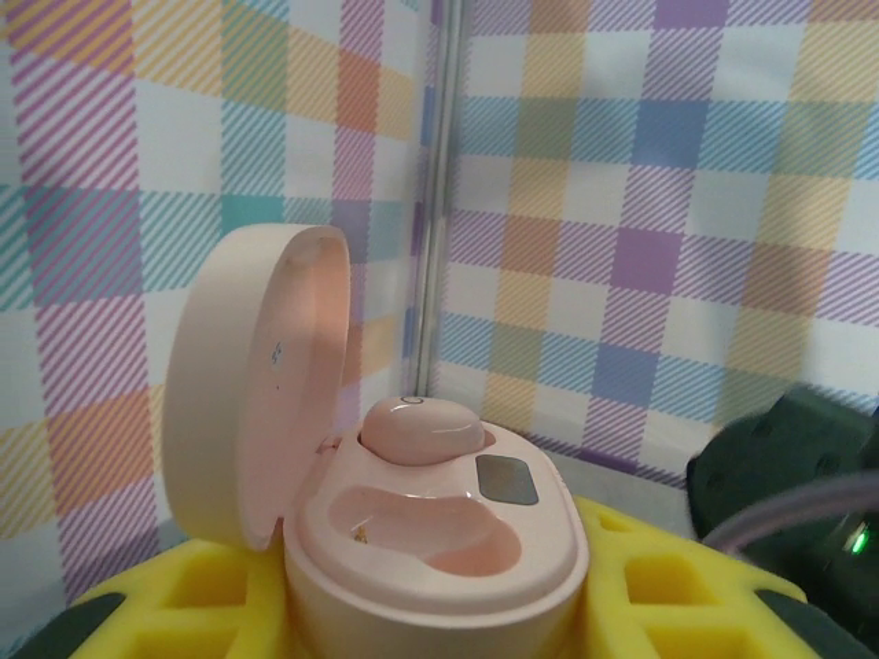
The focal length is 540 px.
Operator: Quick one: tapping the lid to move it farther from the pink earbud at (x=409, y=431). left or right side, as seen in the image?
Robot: right
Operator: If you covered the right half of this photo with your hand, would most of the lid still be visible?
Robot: yes
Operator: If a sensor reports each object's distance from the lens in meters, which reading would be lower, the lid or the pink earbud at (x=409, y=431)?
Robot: the lid
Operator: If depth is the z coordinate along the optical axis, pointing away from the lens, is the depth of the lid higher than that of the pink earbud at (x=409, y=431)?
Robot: no
